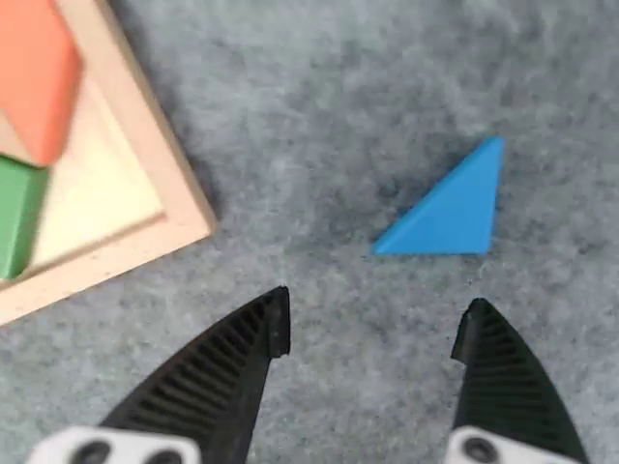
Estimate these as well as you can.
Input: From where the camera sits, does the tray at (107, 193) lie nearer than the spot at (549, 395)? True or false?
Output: false
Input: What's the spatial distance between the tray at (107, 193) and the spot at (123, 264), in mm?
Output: 23
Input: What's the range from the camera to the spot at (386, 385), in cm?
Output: 15.9
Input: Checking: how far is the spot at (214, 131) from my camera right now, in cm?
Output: 13.3
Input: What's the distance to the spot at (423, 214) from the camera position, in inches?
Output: 5.2
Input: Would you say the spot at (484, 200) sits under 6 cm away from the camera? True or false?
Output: false
